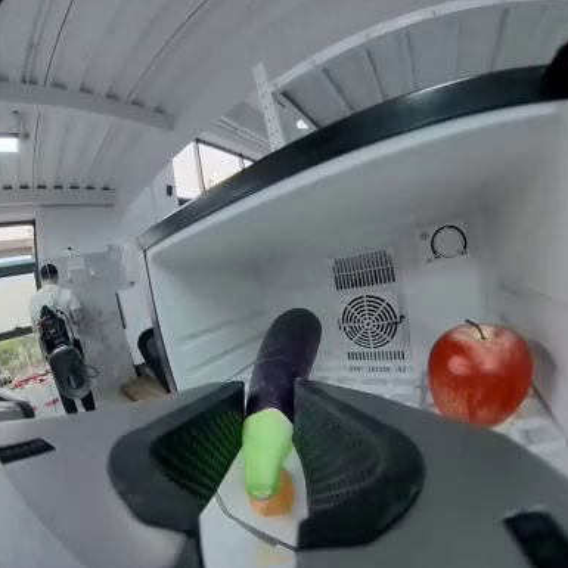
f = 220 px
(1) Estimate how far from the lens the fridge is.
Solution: The distance between the lens and the fridge is 17.0 centimetres.
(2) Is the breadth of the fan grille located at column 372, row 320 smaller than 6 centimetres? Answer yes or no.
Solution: no
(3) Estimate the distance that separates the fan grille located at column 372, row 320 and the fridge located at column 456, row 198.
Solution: A string stretched from the fan grille located at column 372, row 320 to the fridge located at column 456, row 198 would measure 18.9 centimetres.
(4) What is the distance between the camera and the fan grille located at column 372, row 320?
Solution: Relative to the camera, the fan grille located at column 372, row 320 sits at a depth of 29.4 centimetres.
